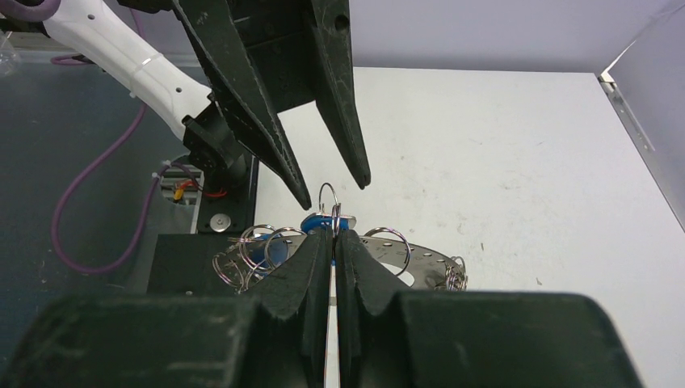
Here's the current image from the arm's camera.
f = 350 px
Could you check which is nearer to the camera, the surface at [93, 112] or the surface at [266, 115]?
The surface at [266, 115]

Okay, the surface at [580, 341] versus the surface at [139, 216]: which one's closer to the camera?
The surface at [580, 341]

If I'm looking through this camera, how far away is the surface at [34, 66]? (in mm) No need to be exact.
651 millimeters

